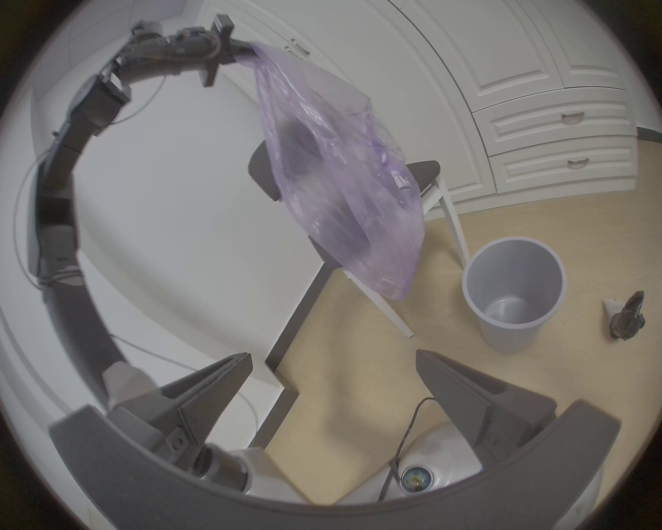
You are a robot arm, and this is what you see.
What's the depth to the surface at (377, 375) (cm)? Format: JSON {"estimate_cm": 57.2}
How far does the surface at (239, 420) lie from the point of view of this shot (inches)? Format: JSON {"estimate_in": 21.3}
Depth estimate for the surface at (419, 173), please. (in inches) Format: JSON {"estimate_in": 15.3}
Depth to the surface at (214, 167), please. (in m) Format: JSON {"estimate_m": 0.799}
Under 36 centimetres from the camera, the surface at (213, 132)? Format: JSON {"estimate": false}
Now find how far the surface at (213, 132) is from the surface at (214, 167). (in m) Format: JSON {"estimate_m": 0.242}
